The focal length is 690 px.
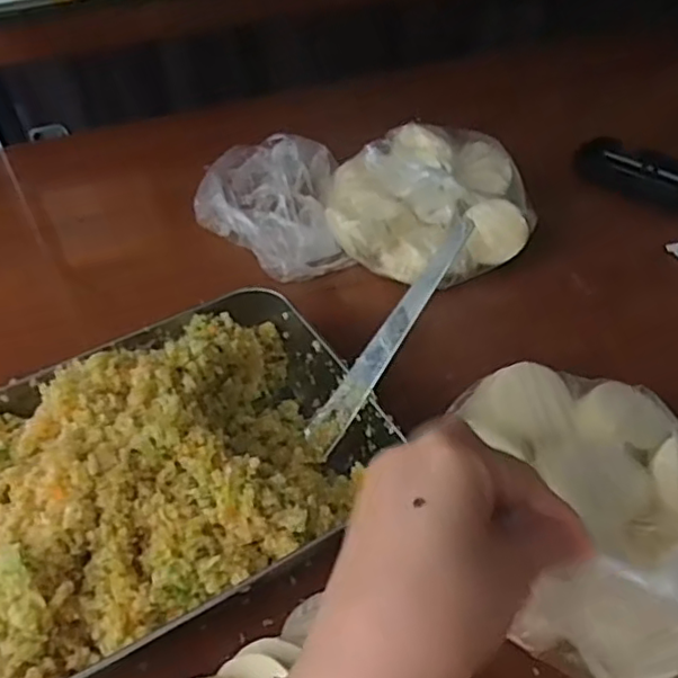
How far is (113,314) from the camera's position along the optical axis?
610 millimetres

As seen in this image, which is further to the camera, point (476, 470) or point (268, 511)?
point (268, 511)

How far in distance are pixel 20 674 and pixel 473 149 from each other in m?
0.47

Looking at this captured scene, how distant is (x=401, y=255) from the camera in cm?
52.9

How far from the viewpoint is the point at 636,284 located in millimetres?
532

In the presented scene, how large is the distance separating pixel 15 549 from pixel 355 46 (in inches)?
33.99

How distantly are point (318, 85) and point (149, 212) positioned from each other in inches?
12.07

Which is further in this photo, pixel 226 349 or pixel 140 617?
pixel 226 349

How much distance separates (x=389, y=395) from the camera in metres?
0.45

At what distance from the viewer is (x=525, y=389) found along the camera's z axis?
0.39 m

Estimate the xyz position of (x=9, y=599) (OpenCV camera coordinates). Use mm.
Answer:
(-153, 121, 321)

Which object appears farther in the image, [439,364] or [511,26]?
[511,26]

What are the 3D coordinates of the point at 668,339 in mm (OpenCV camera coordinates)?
(234, 0, 491)

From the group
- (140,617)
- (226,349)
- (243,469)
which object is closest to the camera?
(140,617)

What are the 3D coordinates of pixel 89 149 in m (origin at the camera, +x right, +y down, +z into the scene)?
(-0.323, -0.245, 0.895)

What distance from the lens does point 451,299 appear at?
529 mm

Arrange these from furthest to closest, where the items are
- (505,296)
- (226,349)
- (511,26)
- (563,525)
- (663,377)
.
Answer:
1. (511,26)
2. (505,296)
3. (663,377)
4. (226,349)
5. (563,525)

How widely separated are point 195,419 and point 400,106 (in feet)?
2.05

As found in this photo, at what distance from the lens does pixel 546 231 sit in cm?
57.6

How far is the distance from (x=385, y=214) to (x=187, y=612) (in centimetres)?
33.2

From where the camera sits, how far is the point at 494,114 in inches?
27.43

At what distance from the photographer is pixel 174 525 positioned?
343 mm

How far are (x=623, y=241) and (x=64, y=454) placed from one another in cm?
45.1
